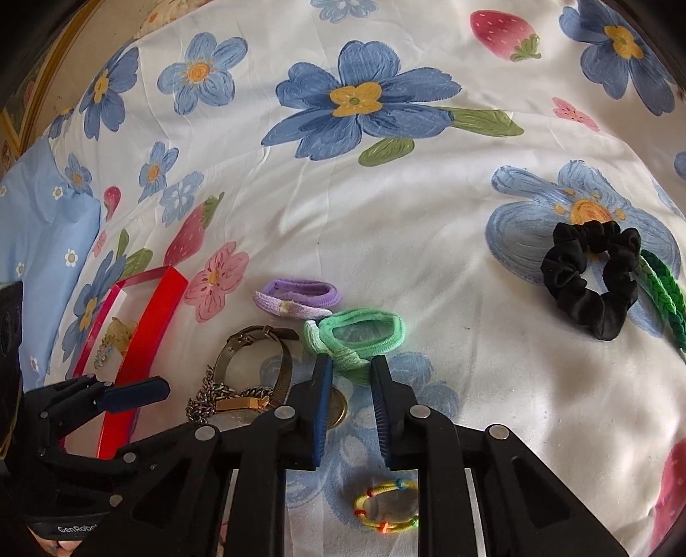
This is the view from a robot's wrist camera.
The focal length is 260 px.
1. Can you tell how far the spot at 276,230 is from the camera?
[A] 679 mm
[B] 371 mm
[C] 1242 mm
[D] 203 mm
D
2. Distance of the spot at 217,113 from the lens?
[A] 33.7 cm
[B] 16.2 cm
A
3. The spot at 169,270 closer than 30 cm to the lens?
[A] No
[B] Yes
B
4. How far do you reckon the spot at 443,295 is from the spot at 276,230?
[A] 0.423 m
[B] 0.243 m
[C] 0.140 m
C
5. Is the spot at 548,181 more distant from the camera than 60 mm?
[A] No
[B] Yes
B
